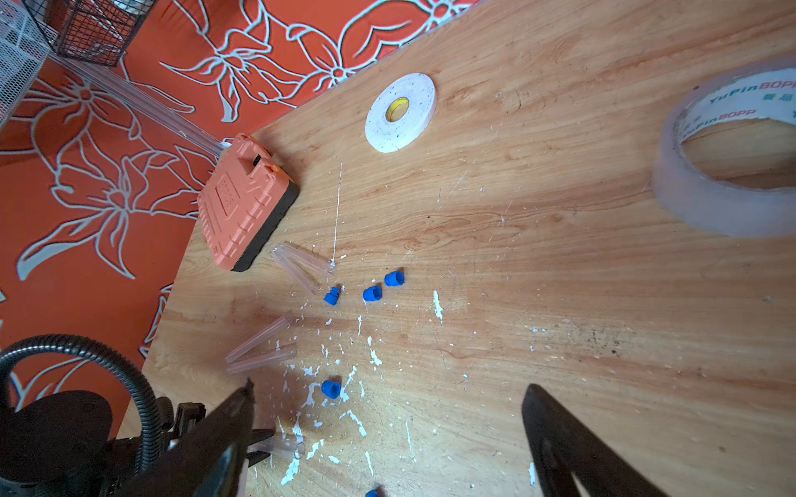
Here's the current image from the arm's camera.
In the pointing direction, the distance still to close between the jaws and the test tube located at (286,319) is 25.0 cm.
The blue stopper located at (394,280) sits 22.0 cm from the gripper's fingertips.
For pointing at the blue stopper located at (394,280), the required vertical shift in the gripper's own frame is down.
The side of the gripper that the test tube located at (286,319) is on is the left.
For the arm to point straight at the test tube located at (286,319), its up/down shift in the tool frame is 18.5 cm down.
